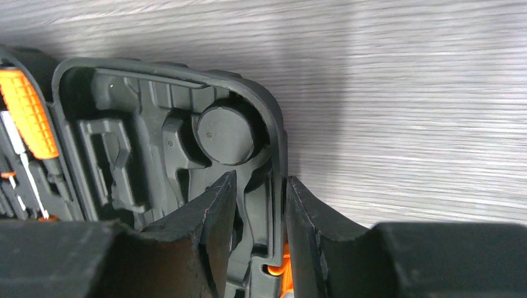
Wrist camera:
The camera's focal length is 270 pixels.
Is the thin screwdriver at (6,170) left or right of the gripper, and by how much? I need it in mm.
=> 219 millimeters left.
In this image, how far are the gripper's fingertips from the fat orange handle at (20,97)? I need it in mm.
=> 171 millimeters.
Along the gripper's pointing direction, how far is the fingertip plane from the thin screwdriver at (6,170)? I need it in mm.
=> 49 millimeters.
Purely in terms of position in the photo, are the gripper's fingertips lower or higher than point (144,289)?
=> Higher.
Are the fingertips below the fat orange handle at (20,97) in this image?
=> Yes.
